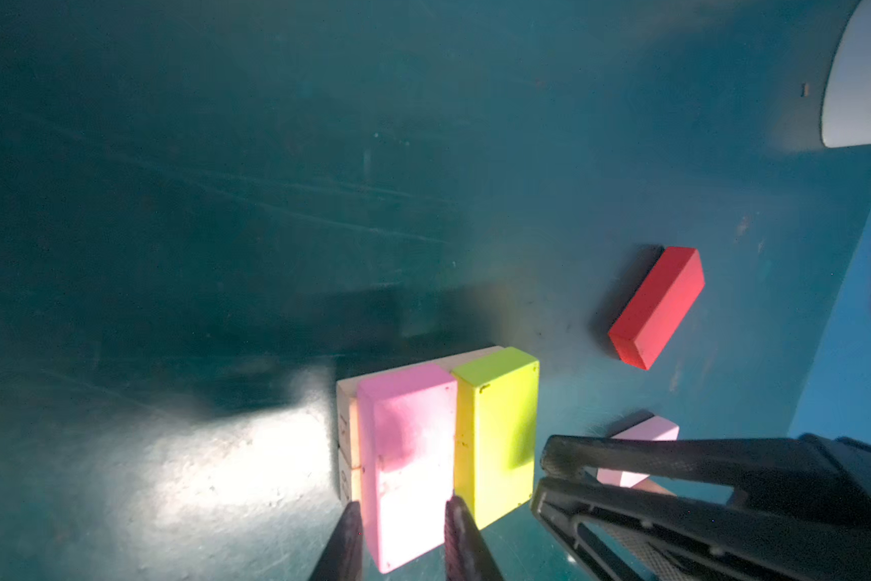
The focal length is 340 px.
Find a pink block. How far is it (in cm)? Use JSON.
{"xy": [407, 400], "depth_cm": 10.2}
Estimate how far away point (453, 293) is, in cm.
13.5
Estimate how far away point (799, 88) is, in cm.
22.1
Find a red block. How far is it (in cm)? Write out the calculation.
Pixel: (640, 333)
Edges: (638, 290), (681, 319)
Size in pixels = √((681 - 638)² + (319 - 290)²) = 52 px
Actual size ≈ 2.9 cm
Depth = focal length × actual size / size in pixels = 340 × 2.9 / 52 = 19.0 cm
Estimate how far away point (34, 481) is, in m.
0.09
